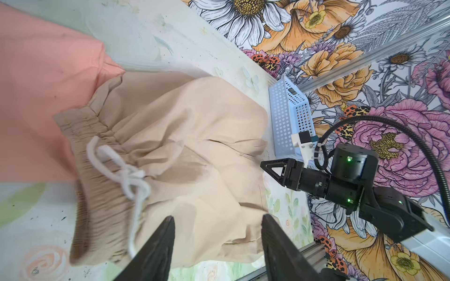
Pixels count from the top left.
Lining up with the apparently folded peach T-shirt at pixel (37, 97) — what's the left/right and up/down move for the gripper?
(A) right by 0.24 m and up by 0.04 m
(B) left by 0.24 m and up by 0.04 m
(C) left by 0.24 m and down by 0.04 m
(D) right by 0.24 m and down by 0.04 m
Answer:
(B) left by 0.24 m and up by 0.04 m
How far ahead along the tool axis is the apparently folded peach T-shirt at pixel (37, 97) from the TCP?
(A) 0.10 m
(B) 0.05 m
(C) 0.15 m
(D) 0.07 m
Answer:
(C) 0.15 m
